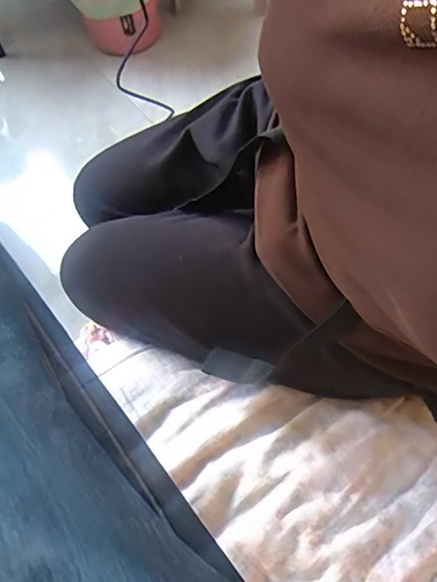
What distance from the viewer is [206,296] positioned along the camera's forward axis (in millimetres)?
463

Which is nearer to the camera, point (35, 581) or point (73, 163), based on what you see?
point (35, 581)

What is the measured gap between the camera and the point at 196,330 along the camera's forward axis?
0.458 m

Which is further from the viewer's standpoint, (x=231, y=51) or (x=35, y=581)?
(x=231, y=51)

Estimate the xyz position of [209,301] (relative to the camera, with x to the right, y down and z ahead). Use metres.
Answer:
(-0.008, 0.010, 0.462)

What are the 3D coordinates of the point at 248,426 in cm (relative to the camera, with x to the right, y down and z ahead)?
(2.9, 13.1, 47.1)

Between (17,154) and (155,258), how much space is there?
2.970ft

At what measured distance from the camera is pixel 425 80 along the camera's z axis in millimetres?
201

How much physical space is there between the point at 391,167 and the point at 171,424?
0.337m

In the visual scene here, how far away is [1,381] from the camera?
0.733 feet

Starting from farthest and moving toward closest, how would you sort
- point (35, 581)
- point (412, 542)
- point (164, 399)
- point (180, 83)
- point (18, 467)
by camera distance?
point (180, 83)
point (164, 399)
point (412, 542)
point (18, 467)
point (35, 581)

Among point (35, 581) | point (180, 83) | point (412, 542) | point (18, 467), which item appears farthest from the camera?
point (180, 83)

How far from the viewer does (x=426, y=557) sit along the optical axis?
1.345ft

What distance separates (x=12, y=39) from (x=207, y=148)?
109.2 cm

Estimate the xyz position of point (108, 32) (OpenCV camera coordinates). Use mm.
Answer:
(-280, -659, 1225)

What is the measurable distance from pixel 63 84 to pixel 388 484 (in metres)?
1.243

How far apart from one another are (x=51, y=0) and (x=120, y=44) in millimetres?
307

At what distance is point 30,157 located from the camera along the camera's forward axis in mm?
1238

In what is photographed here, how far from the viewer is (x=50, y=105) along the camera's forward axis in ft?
4.118

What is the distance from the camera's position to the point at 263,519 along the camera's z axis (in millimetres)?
427

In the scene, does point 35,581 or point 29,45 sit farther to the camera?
point 29,45

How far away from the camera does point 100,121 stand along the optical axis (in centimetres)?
130.3

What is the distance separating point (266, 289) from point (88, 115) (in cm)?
102.3
